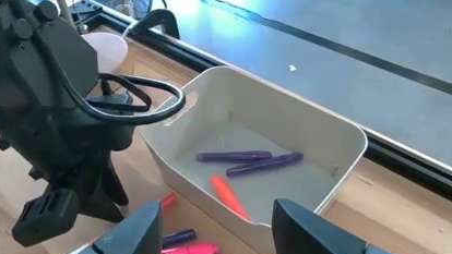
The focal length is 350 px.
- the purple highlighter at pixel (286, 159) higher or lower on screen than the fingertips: higher
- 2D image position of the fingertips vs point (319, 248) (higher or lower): higher
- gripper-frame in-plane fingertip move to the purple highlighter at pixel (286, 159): 10.1 centimeters right and 9.3 centimeters down
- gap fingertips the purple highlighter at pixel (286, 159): 31.4 centimeters
